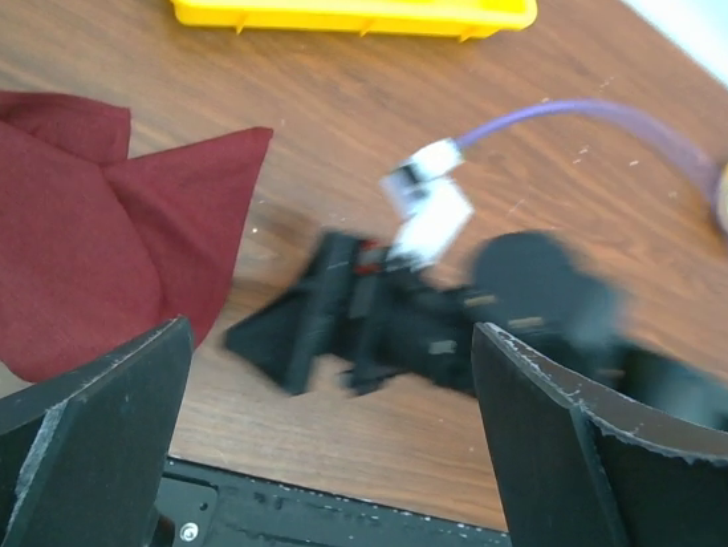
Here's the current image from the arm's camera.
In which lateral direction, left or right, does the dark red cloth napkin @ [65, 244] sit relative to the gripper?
left
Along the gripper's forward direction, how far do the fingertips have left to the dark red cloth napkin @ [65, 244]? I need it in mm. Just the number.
153
